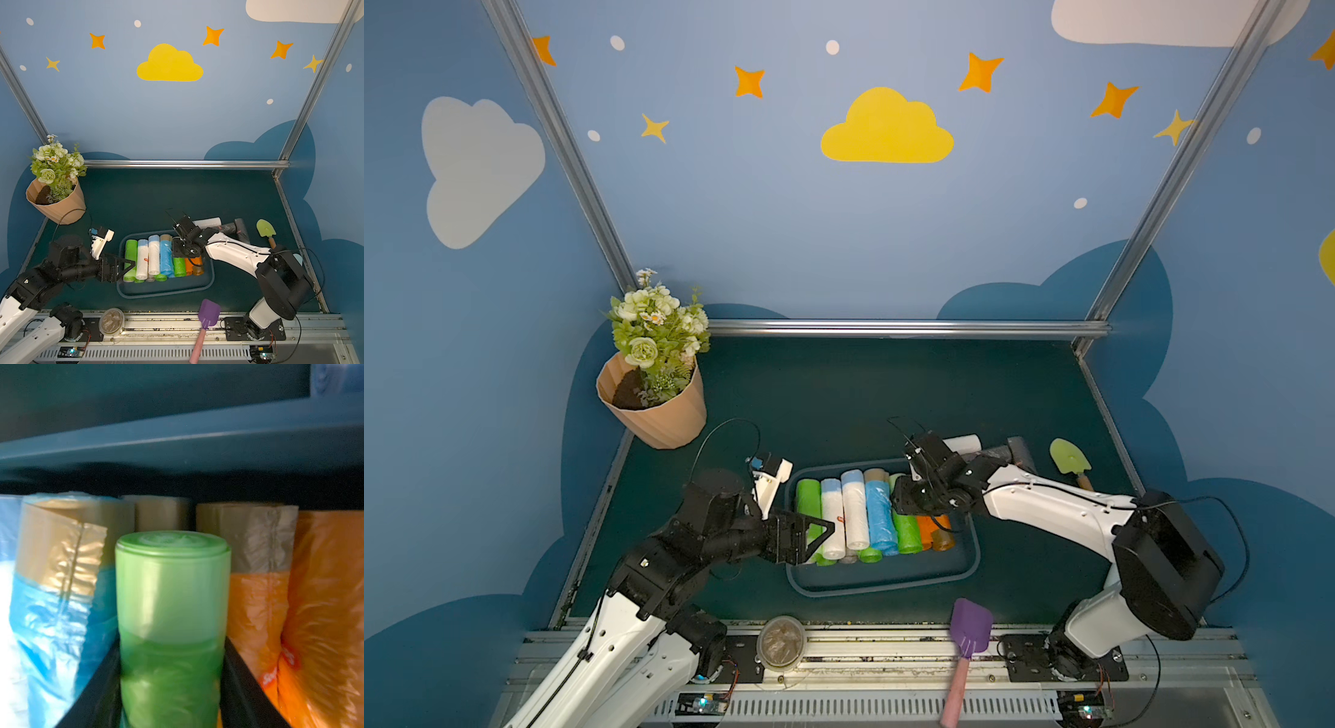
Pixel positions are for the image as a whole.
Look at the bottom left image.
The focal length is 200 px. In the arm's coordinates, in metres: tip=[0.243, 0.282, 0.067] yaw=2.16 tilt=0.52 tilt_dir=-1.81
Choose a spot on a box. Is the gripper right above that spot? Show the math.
Box: pixel (156, 449)
Going straight down, the gripper lands at: (172, 656)
Offset right in the image: about -0.004 m
Offset up in the image: about 0.084 m
Image right, in the arm's axes = (cos(yaw), sin(yaw)) = (cos(2.16), sin(2.16)) = (-0.556, 0.831)
Image up, in the arm's axes = (-sin(yaw), cos(yaw)) = (-0.831, -0.556)
Move = offset right * image right + offset up * image up = -0.004 * (-0.556, 0.831) + 0.084 * (-0.831, -0.556) = (-0.068, -0.050) m
Goal = tip + move = (0.243, 0.282) + (-0.068, -0.050) = (0.175, 0.232) m
Length of the move = sqrt((-0.068)^2 + (-0.050)^2) = 0.084 m
Lined up (within 0.02 m)? 0.084 >= 0.02, so no
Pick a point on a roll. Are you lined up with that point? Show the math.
Roll: pixel (171, 600)
Going straight down, the gripper lands at: (172, 656)
Offset right in the image: about 0.007 m
Offset up in the image: about 0.035 m
Image right, in the arm's axes = (cos(yaw), sin(yaw)) = (cos(2.16), sin(2.16)) = (-0.556, 0.831)
Image up, in the arm's axes = (-sin(yaw), cos(yaw)) = (-0.831, -0.556)
Move = offset right * image right + offset up * image up = 0.007 * (-0.556, 0.831) + 0.035 * (-0.831, -0.556) = (-0.033, -0.014) m
Goal = tip + move = (0.243, 0.282) + (-0.033, -0.014) = (0.210, 0.268) m
Length of the move = sqrt((-0.033)^2 + (-0.014)^2) = 0.036 m
Lined up (within 0.02 m)? 0.036 >= 0.02, so no
